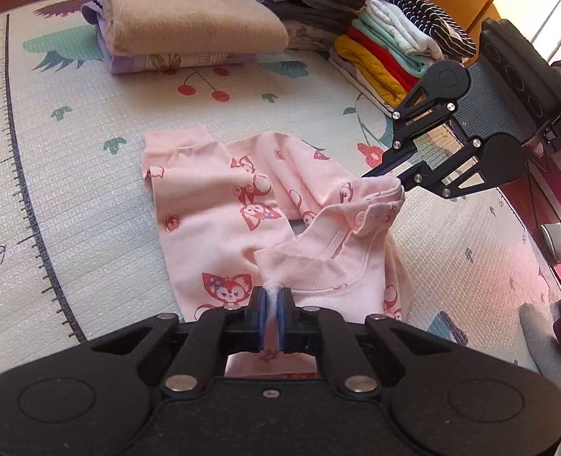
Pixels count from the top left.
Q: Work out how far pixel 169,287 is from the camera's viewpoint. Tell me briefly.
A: Judging by eye, pixel 169,287 is 0.217 meters from the camera.
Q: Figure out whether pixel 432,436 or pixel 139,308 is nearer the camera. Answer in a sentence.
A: Of pixel 139,308 and pixel 432,436, the lower depth value goes to pixel 432,436.
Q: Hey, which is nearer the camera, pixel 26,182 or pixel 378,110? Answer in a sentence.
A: Between pixel 26,182 and pixel 378,110, the lens is nearest to pixel 26,182.
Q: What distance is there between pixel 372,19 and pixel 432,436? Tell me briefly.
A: The distance from pixel 372,19 to pixel 432,436 is 0.589 meters.
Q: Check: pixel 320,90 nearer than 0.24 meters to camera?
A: No
